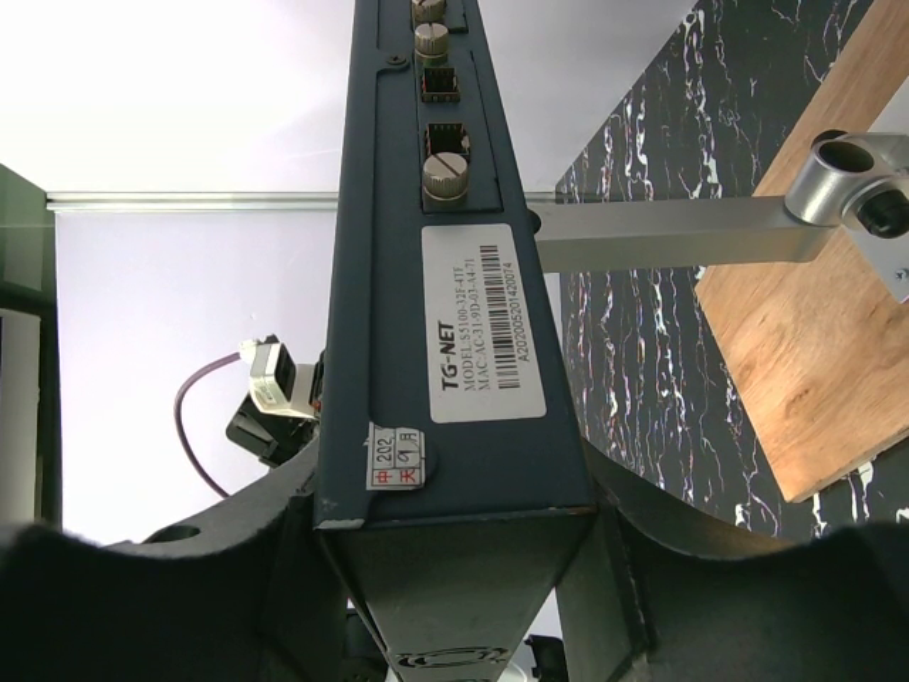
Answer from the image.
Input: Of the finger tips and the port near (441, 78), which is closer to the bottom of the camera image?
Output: The finger tips.
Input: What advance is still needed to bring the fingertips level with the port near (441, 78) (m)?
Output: 0.078 meters.
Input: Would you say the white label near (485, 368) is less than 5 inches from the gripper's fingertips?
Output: Yes.
